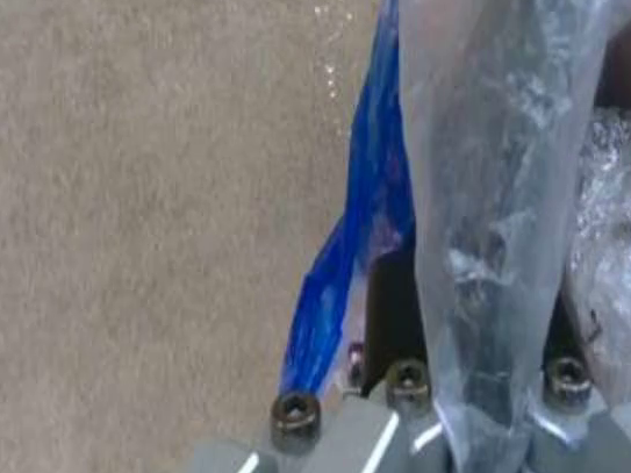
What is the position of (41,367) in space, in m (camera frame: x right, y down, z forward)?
(-0.198, 0.072, 0.445)

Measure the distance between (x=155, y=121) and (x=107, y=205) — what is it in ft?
0.195

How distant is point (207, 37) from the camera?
0.463 meters

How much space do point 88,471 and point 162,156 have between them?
184mm

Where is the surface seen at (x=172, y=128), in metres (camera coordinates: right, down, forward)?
(-0.108, -0.063, 0.458)

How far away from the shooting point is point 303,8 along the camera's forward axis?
0.465 metres

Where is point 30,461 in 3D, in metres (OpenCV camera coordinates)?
(-0.204, 0.123, 0.441)

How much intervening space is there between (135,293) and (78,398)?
7.0 cm

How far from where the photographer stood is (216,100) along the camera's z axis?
460 millimetres

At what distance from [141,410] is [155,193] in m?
0.124

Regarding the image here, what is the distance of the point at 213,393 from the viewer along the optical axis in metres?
0.445

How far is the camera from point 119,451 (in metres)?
0.442

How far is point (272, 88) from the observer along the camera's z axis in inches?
18.15

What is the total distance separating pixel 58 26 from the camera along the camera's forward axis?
46.2cm

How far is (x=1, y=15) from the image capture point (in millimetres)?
462

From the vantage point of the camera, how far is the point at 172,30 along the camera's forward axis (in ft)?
1.518

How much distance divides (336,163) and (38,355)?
245 millimetres

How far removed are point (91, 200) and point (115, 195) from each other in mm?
18
